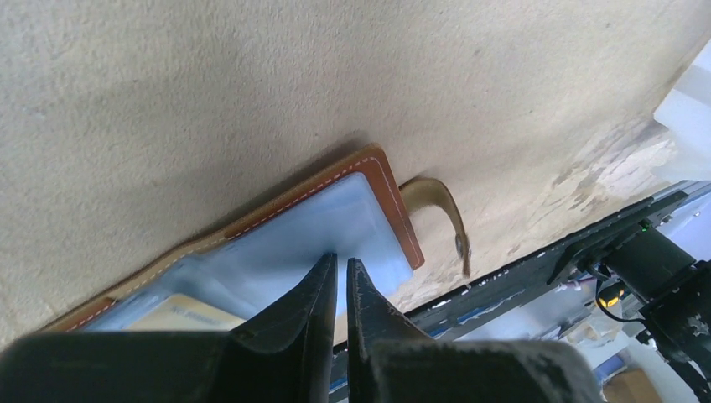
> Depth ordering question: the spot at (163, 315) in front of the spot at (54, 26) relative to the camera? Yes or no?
no
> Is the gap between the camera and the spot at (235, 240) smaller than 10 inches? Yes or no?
yes
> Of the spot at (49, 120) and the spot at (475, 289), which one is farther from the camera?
spot at (475, 289)
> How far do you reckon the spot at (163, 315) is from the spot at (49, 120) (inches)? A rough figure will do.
3
